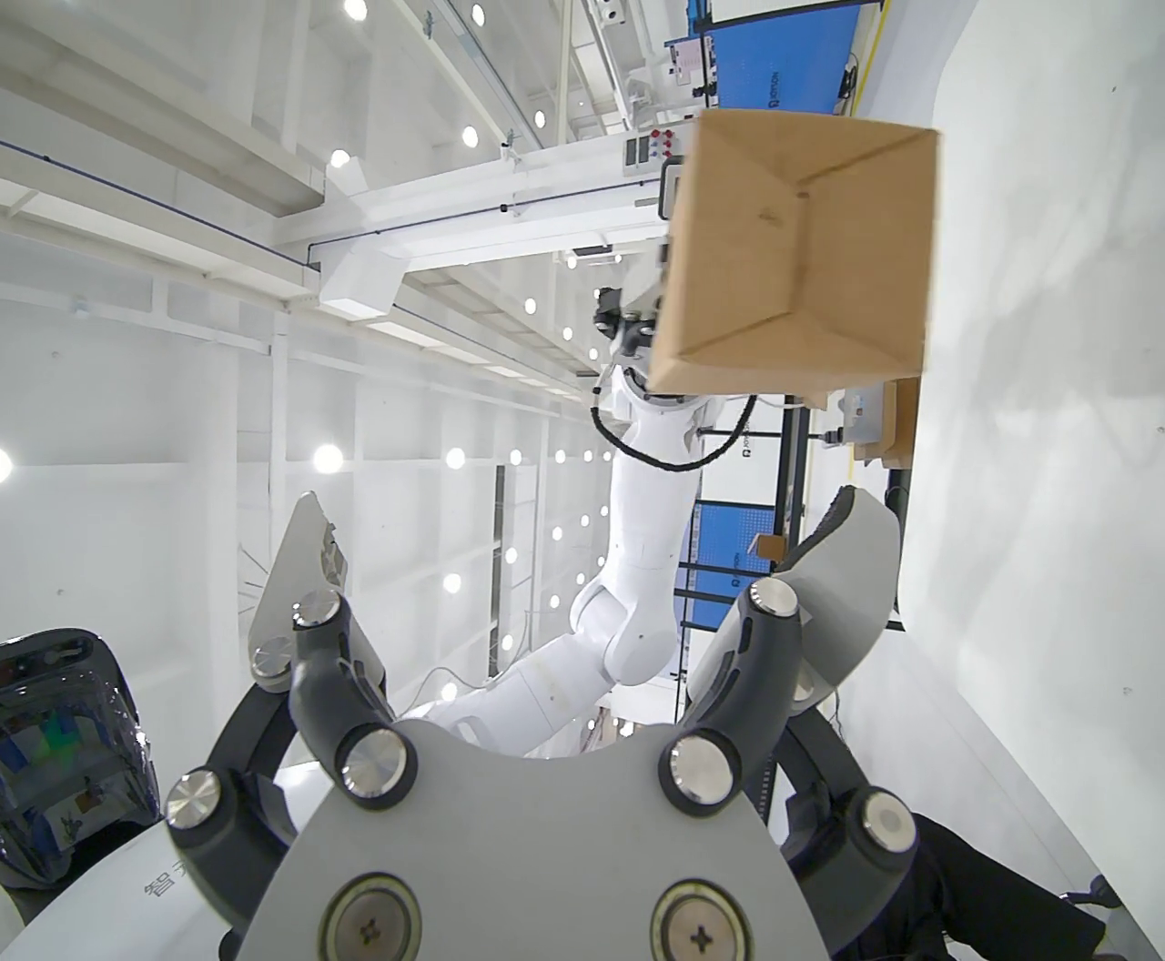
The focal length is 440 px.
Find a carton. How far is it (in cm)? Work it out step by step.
Location: (801, 257)
Opposite edges: (670, 247), (931, 270)
Apparent size = √((931 − 670)² + (270 − 247)²) = 262 px
Actual size ≈ 9.2 cm
Distance from the camera = focal length × actual size / apparent size = 440 × 9.2 / 262 = 15.5 cm
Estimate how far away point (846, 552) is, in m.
0.082
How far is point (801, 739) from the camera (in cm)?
7.8
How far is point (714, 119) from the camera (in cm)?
14.4
